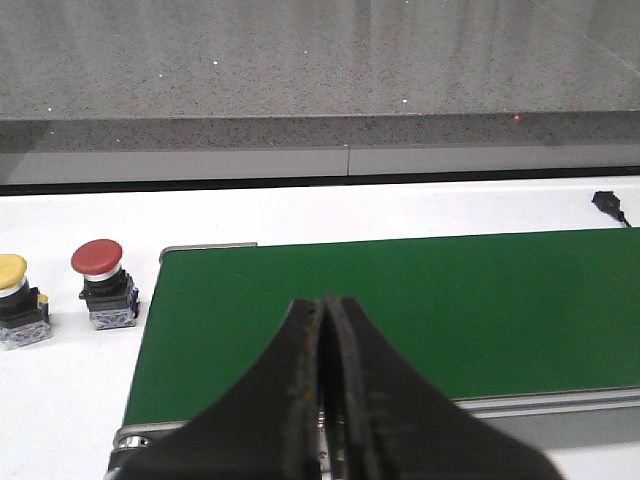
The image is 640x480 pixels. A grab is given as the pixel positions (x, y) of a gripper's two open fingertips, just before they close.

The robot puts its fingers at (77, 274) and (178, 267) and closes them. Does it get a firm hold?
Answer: No

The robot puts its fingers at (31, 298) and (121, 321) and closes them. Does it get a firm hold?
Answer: No

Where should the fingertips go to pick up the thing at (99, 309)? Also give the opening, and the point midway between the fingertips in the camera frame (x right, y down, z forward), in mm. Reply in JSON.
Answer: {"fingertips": [[67, 294], [142, 266]], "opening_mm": 61, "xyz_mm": [-180, 52, 413]}

